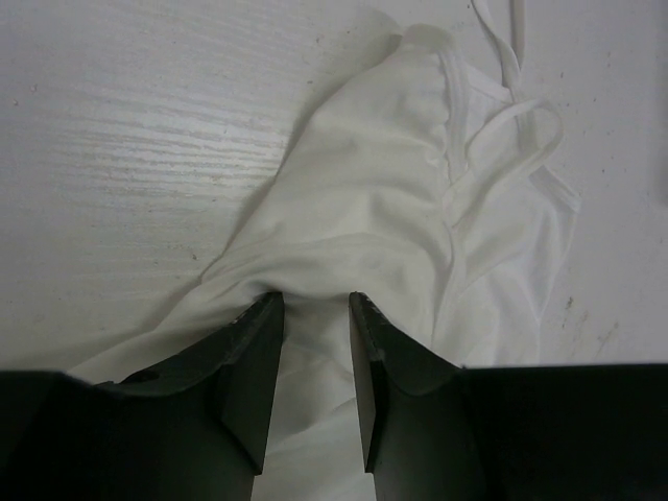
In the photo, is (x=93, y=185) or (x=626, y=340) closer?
(x=93, y=185)

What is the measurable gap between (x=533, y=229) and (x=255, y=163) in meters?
0.203

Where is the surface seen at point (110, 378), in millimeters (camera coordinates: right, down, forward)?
(-65, 37, 121)

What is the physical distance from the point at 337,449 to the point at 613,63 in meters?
0.347

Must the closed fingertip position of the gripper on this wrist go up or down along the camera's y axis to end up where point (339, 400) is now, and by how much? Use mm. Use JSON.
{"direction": "down", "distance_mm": 46}

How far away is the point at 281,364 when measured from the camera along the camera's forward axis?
164mm

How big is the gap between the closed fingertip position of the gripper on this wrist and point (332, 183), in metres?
0.050

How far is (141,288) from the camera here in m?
0.126

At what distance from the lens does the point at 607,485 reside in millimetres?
29

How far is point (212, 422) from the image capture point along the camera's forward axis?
0.069 meters

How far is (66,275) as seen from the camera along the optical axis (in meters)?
0.114

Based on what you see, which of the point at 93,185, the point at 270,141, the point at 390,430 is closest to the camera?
the point at 390,430

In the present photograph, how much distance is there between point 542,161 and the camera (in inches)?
10.32

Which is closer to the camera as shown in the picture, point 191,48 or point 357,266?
point 191,48

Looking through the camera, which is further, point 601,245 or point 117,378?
point 601,245

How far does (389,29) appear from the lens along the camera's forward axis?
0.580ft

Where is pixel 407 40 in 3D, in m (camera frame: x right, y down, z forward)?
(0.037, -0.098, 0.183)

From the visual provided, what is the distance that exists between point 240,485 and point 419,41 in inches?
7.43

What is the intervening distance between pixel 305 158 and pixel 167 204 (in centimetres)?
5.6

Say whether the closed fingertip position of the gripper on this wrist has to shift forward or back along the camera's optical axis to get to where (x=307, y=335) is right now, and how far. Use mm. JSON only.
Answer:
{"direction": "forward", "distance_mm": 20}

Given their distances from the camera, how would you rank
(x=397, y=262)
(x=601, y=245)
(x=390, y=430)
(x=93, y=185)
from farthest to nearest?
(x=601, y=245)
(x=397, y=262)
(x=93, y=185)
(x=390, y=430)

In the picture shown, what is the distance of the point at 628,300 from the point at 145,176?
0.422 meters

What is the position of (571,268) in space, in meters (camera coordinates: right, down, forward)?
(0.181, 0.009, 0.298)

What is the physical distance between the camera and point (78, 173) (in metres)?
0.114

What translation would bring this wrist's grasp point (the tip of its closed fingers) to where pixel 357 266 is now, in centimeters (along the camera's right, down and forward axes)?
(1.8, -1.2, 3.1)

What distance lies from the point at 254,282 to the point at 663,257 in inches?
18.32

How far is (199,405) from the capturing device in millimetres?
62
